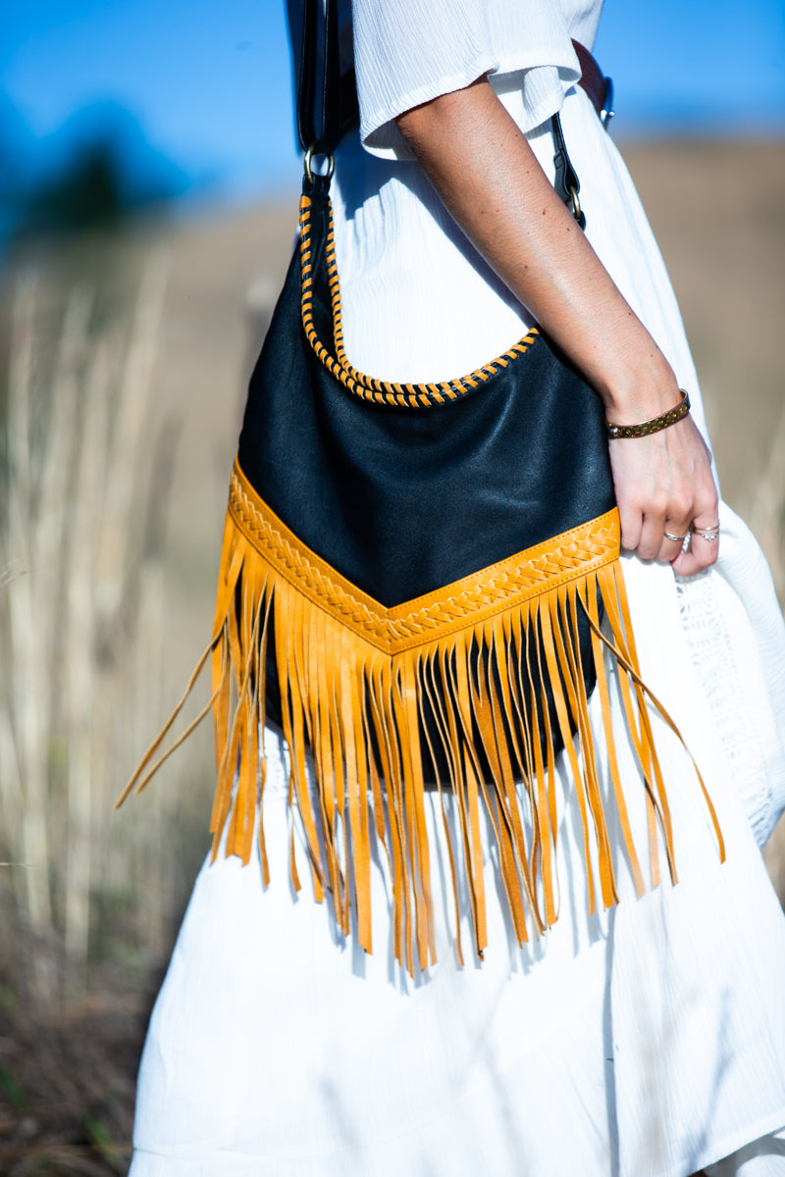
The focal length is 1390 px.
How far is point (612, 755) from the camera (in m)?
1.012
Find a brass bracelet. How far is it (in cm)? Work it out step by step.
Location: (651, 424)
Edges: (611, 435), (689, 408)
Size in pixels = sqrt((689 - 611)^2 + (435 - 408)^2) = 83 px
True size ≈ 5.8 cm
Depth = focal length * true size / size in pixels = 1390 * 5.8 / 83 = 97.1 cm
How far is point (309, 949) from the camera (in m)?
1.150
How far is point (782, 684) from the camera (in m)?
1.100
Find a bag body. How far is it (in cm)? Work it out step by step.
Location: (424, 617)
Edges: (324, 181), (477, 952)
Size in pixels = sqrt((477 - 324)^2 + (952 - 181)^2) = 786 px
True size ≈ 59.5 cm
Depth = focal length * true size / size in pixels = 1390 * 59.5 / 786 = 105.2 cm
